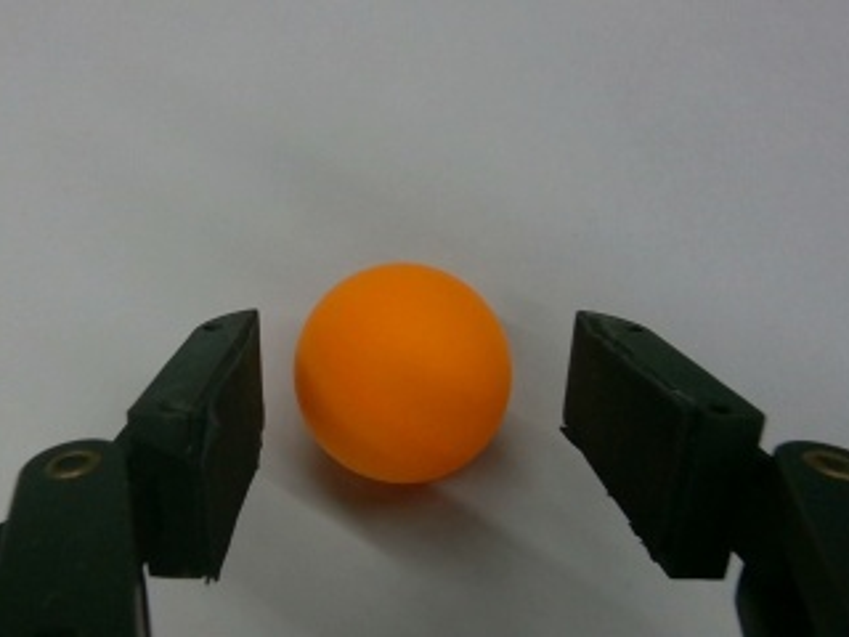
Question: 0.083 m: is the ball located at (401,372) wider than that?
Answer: no

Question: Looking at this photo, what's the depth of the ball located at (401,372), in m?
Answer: 0.099

